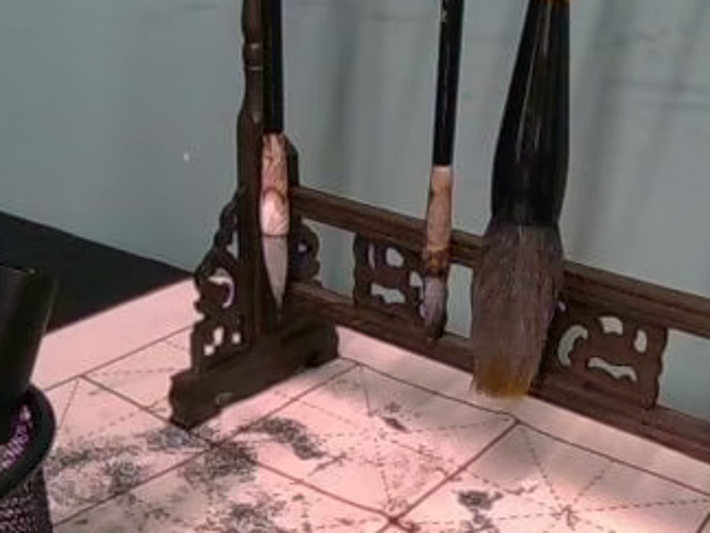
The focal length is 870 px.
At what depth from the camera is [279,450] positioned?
38.1 centimetres

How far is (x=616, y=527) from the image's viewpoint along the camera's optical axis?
32.6 cm

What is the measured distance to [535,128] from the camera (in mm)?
276

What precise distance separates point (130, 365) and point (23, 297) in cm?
23.1

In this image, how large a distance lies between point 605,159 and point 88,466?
0.875ft

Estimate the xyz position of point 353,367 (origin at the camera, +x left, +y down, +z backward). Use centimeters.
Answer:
(0.0, 5.3, -45.3)

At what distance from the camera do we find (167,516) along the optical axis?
0.338 metres

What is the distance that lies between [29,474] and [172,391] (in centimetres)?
19.1

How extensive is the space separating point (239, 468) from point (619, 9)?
0.852 feet

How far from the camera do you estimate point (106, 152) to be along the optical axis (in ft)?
2.024

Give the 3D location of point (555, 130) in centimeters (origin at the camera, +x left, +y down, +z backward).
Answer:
(-6.5, -4.4, -27.7)

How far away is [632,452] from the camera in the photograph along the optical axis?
1.235 feet

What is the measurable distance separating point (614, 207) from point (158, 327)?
0.847ft

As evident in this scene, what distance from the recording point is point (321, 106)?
0.494m

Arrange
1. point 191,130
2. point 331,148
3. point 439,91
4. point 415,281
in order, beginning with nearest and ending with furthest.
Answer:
point 439,91, point 415,281, point 331,148, point 191,130

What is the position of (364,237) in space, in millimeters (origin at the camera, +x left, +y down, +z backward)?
(-5, -12, -367)

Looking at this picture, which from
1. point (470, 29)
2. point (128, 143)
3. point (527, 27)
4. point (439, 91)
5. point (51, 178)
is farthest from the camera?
point (51, 178)

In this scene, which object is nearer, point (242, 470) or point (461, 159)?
point (242, 470)

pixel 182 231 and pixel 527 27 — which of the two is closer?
pixel 527 27

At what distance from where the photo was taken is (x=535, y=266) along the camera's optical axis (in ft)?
0.937

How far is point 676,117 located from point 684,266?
0.069 meters

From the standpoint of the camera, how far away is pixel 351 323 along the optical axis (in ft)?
1.246

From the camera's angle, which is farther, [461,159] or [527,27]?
[461,159]
